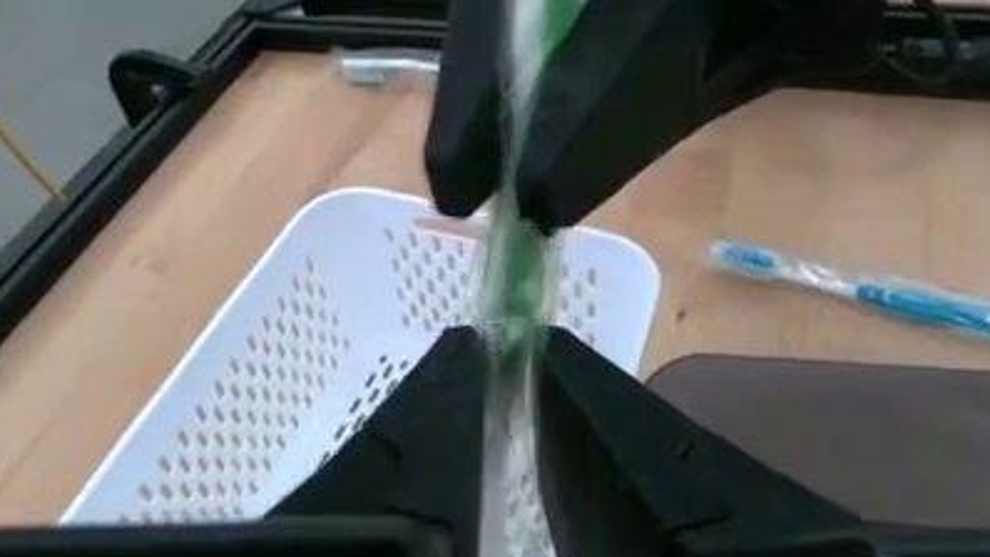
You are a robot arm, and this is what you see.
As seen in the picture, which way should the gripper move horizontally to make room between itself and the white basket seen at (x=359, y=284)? right
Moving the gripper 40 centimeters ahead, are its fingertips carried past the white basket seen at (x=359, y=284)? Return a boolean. true
